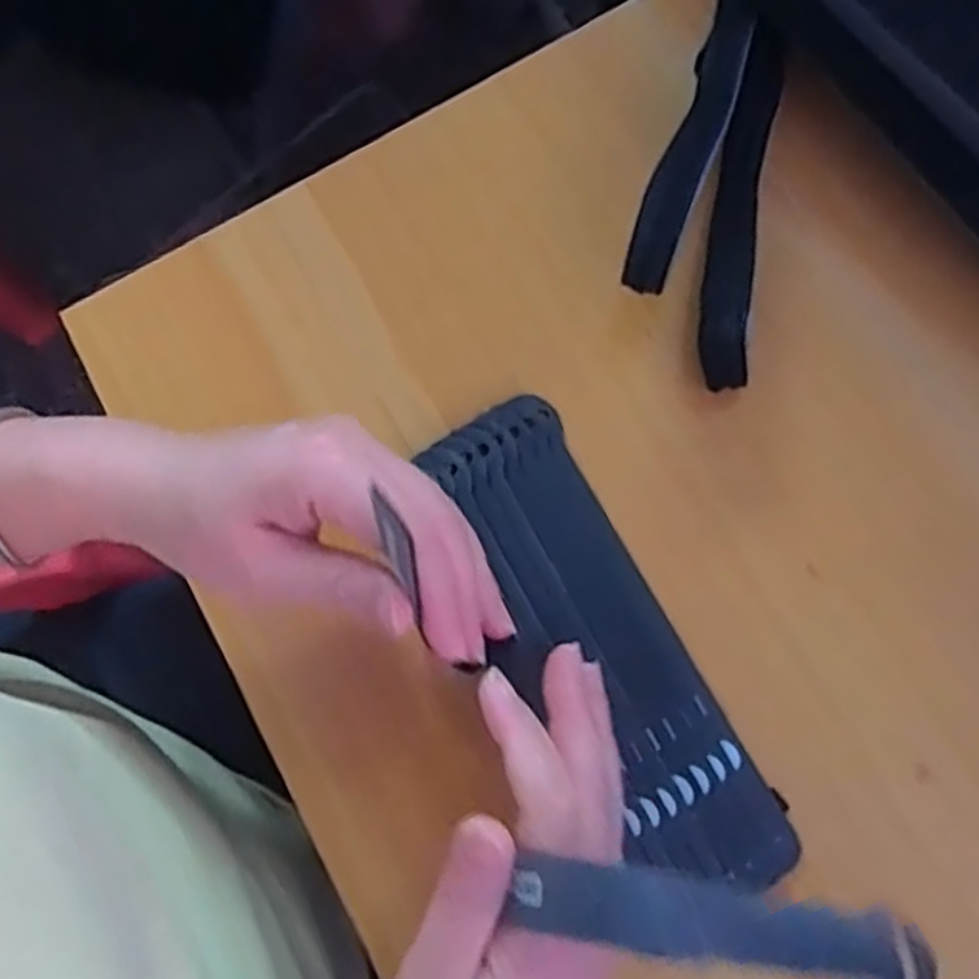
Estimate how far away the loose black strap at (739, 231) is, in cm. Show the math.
Endpoints: (763, 23), (716, 393)
Real span ≈ 15.3 cm
Span in pixels = √((763 − 716)² + (393 − 23)²) = 373 px
Focal length ≈ 870 px
Depth = focal length × real span ÷ span in pixels = 870 × 15.3 ÷ 373 = 35.7 cm
